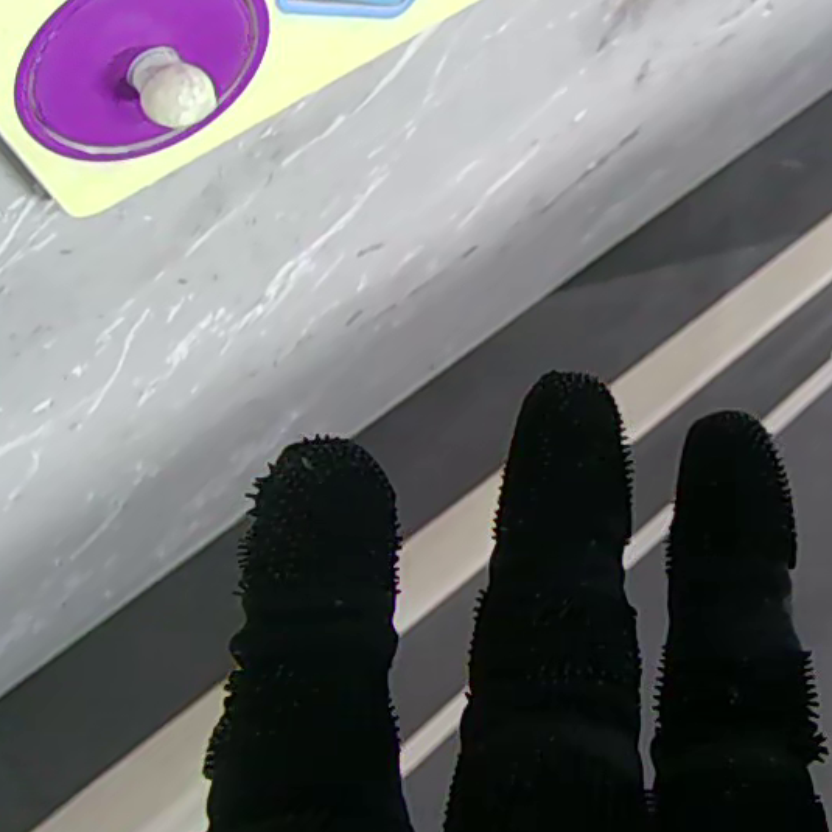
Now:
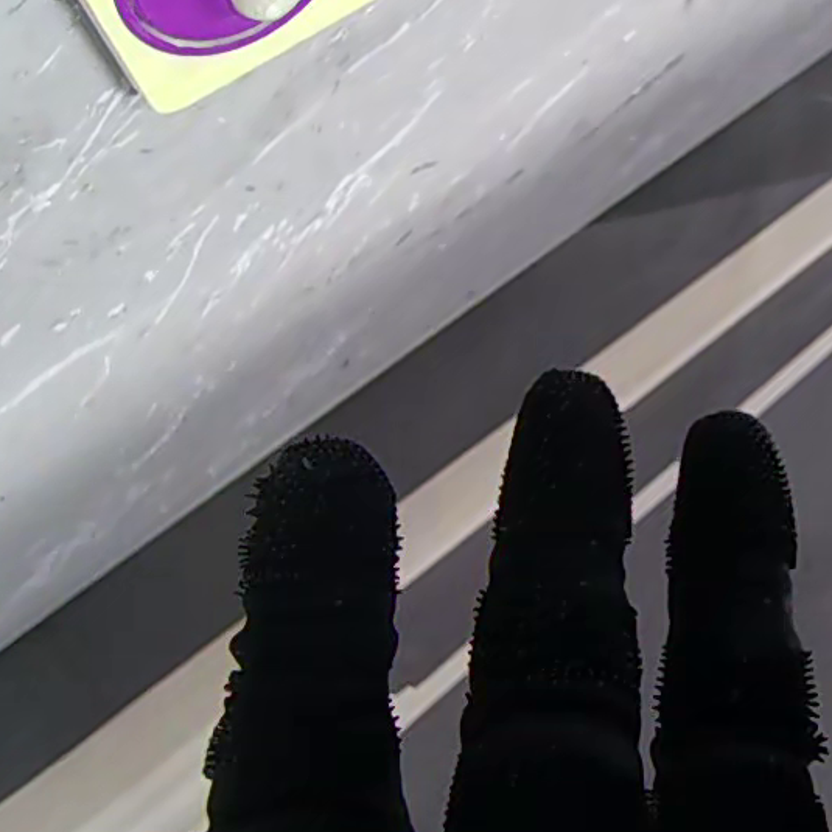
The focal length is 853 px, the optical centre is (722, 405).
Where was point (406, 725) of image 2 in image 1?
hidden
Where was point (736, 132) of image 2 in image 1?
[699, 199]
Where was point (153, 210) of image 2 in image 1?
[77, 308]
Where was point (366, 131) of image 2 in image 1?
[305, 219]
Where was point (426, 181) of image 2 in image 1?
[375, 261]
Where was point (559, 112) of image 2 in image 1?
[511, 189]
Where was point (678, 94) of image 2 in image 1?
[636, 165]
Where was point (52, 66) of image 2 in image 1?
out of view
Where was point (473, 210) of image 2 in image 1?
[427, 286]
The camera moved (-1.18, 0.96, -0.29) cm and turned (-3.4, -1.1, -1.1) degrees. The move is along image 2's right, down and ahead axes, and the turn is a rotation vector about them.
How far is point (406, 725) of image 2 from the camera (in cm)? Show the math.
Match in image 1: hidden, so can't triangulate
Estimated depth ~ 47.2 cm
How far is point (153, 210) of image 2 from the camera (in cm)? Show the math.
Match in image 1: (77, 308)
Lens distortion: small
With the camera's turn undone = (77, 308) rotated by (3.4, 1.1, 1.1) degrees = (99, 246)
Parallax in x = 99 - 153 = -54 px
Pixels from centre = 99 - 722 = -623 px
Depth = (focal length * move right - pixels from centre * move ahead) / parallax = (853 * (-1.18) - (-623) * (-0.29)) / (-54) = (-1006.54 - 180.67) / (-54) = -1187.21 / (-54) = 22.0 cm
